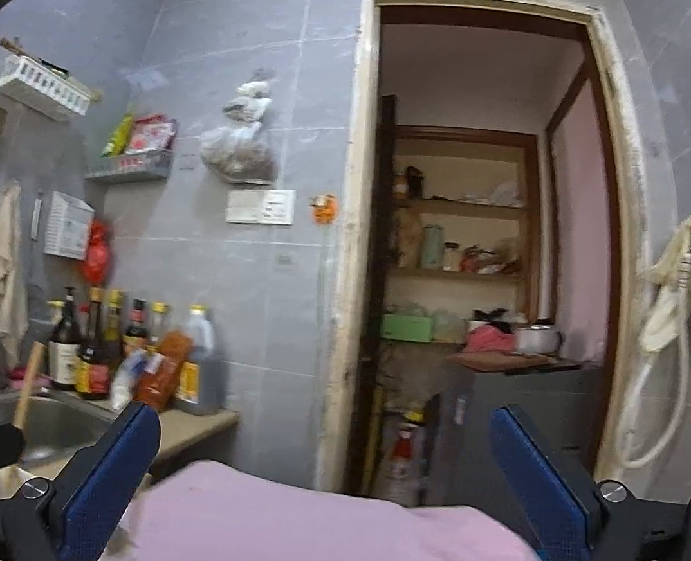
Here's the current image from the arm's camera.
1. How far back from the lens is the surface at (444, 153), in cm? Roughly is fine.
227 centimeters
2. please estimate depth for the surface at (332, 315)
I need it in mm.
896 millimeters
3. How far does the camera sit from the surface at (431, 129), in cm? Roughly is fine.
213 centimeters
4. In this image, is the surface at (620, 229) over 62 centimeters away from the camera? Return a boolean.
True
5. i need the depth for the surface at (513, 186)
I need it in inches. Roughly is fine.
84 inches
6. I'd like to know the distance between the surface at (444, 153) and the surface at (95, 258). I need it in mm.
1992 millimeters
